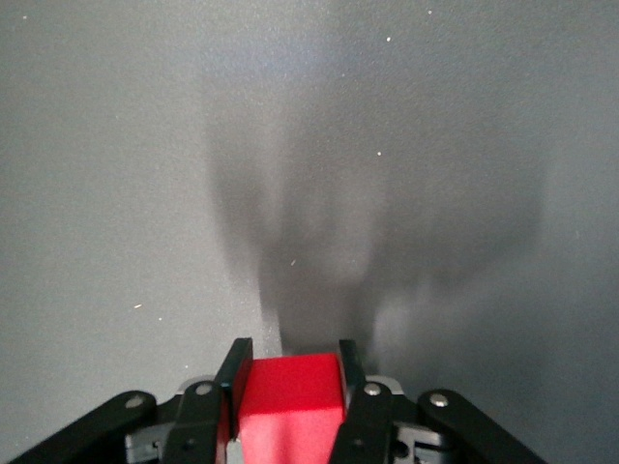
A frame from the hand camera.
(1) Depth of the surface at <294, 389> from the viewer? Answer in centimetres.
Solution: 13.3 centimetres.
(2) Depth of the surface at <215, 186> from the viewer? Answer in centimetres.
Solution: 16.3 centimetres.
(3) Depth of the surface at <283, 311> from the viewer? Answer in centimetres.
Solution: 17.7 centimetres.
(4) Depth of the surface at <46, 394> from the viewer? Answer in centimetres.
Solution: 20.1 centimetres.
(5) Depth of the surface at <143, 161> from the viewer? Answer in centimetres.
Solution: 16.2 centimetres.
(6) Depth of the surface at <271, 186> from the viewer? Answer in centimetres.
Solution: 16.1 centimetres.
